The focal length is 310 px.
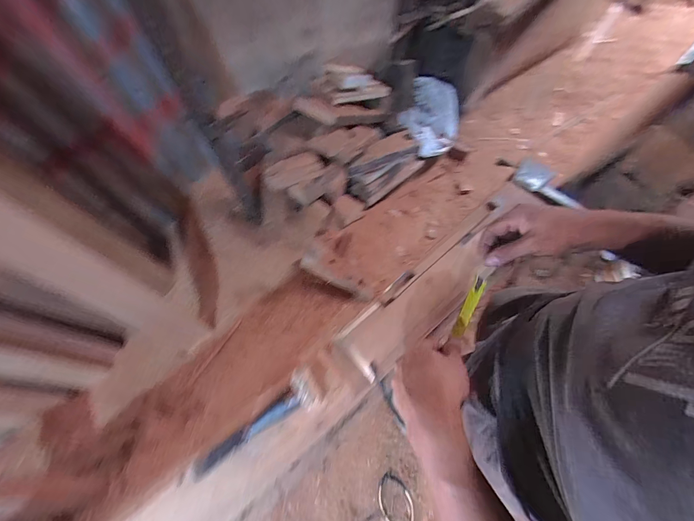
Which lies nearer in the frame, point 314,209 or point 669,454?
point 669,454

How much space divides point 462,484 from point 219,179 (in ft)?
3.38

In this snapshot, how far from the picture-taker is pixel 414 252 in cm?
135.7

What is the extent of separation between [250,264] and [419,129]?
96.5cm

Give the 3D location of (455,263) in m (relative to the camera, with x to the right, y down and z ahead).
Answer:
(0.187, 0.005, 0.534)

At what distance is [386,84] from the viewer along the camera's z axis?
1314mm

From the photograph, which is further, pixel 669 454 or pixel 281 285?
pixel 281 285

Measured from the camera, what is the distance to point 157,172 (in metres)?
0.92

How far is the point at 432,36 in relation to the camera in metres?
1.22

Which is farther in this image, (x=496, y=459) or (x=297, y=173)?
(x=297, y=173)

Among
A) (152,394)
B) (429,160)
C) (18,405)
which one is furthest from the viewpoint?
(429,160)

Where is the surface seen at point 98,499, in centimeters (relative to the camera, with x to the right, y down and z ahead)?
(-76.7, 73.7, 96.0)

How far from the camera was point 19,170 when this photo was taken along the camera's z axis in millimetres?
684

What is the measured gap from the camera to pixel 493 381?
408mm

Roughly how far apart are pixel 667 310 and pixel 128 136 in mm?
1073

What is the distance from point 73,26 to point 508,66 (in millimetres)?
1653

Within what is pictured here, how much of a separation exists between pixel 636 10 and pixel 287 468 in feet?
8.00

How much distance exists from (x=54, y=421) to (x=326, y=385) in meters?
0.98

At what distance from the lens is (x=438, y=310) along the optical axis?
0.51 metres

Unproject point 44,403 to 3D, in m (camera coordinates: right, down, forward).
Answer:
(-0.862, 0.408, 0.886)

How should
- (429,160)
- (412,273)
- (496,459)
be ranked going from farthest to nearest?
(429,160), (412,273), (496,459)

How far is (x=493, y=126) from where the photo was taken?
1.63 m

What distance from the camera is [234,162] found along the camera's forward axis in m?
1.10
